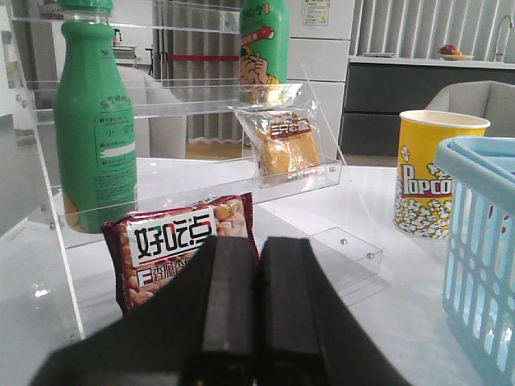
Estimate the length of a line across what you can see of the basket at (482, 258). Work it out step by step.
Real size ≈ 21.9 cm
Edges: (475, 136), (475, 367)
Size in the image = 367 - 136 = 231 px
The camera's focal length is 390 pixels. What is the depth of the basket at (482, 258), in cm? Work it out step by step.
Distance from the camera = focal length × real size / size in the image = 390 × 21.9 / 231 = 37.0 cm
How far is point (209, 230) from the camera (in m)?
0.366
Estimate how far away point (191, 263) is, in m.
0.097
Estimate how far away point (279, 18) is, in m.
0.495
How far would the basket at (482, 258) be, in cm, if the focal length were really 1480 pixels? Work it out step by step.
Distance from the camera = focal length × real size / size in the image = 1480 × 21.9 / 231 = 140.3 cm
